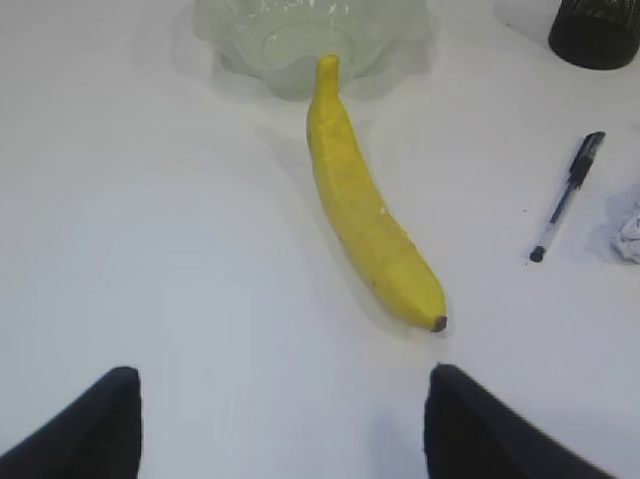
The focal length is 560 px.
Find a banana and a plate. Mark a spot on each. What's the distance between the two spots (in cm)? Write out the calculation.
Banana: pixel (370, 214), depth ~ 39.1 cm
Plate: pixel (249, 39), depth ~ 56.2 cm
Difference across the image ~ 20.7 cm
Depth difference = 56.2 - 39.1 = 17.1 cm
Distance = sqrt(difference across the image**2 + depth difference**2) = sqrt(20.7**2 + 17.1**2) = 26.8 cm
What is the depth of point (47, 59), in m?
0.564
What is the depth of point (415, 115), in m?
0.502
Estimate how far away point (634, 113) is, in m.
0.495
